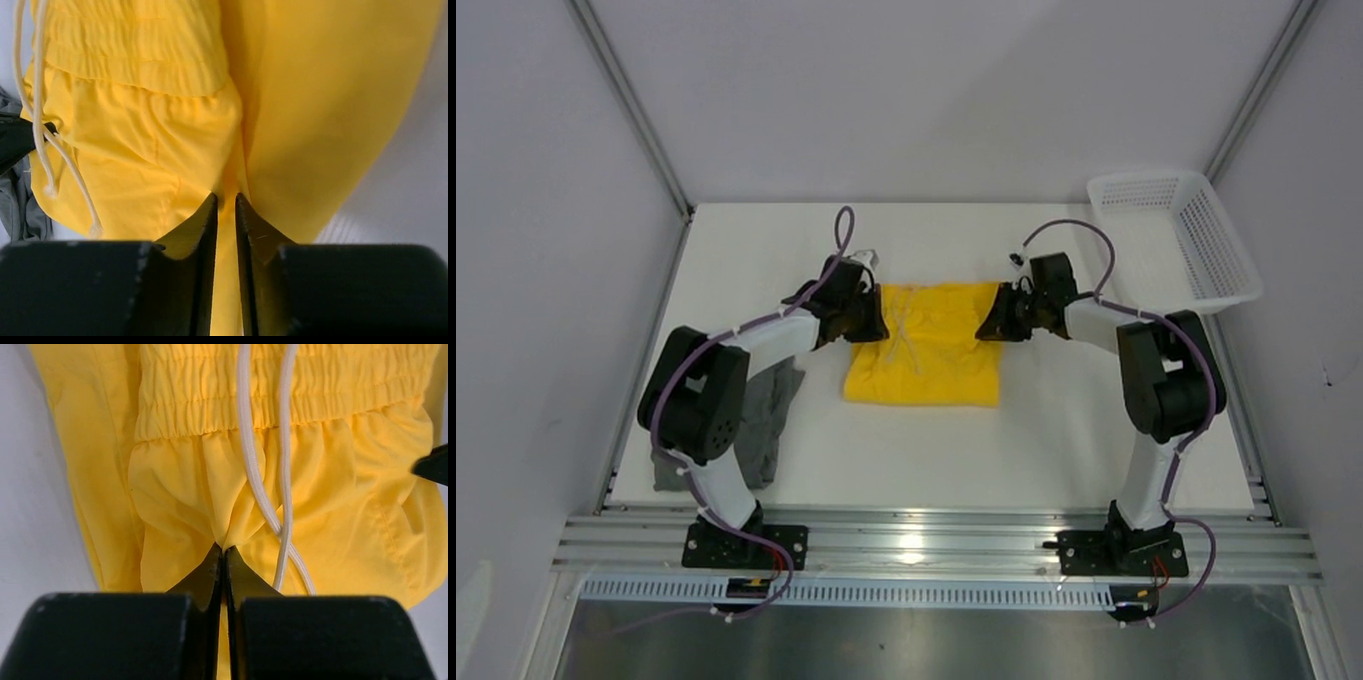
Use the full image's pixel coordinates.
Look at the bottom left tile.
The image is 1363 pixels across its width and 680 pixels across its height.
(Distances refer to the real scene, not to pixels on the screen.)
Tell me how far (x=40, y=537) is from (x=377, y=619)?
6.70 inches

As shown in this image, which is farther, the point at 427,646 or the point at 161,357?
the point at 427,646

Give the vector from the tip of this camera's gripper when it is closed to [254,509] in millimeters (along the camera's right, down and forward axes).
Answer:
(18, -21, -7)

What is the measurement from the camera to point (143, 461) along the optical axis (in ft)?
0.450

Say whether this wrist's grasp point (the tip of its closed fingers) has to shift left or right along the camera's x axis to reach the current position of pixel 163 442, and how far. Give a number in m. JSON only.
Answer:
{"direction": "left", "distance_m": 0.028}

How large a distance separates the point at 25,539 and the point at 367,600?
17.2cm

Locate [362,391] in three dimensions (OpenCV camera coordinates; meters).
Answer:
(0.087, -0.077, 0.167)

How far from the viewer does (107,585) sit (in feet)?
0.547

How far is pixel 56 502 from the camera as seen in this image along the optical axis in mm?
152

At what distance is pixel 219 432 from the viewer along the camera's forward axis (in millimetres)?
135

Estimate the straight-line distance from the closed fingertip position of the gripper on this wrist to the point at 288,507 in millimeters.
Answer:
44

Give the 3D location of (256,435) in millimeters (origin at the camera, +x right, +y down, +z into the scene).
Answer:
(18, -42, 142)

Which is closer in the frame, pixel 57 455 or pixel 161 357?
pixel 161 357

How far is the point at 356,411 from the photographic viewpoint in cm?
16.8

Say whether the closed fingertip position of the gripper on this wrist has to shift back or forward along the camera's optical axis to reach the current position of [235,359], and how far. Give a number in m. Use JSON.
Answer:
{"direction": "back", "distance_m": 0.022}

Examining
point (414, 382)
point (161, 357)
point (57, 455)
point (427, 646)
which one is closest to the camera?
point (161, 357)

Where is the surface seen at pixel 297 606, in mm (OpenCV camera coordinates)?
(9, 11, 33)

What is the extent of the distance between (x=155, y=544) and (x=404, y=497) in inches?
7.45

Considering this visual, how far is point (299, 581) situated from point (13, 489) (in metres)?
0.172

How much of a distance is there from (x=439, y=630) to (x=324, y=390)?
331 mm

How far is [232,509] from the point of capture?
0.136 m

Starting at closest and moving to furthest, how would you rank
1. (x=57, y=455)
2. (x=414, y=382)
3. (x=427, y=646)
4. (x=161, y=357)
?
(x=161, y=357)
(x=57, y=455)
(x=414, y=382)
(x=427, y=646)

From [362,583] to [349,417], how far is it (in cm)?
11.8

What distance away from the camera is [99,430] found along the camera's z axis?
148mm

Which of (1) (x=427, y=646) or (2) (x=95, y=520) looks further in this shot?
(1) (x=427, y=646)

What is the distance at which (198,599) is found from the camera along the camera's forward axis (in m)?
0.073

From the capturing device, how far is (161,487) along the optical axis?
142 millimetres
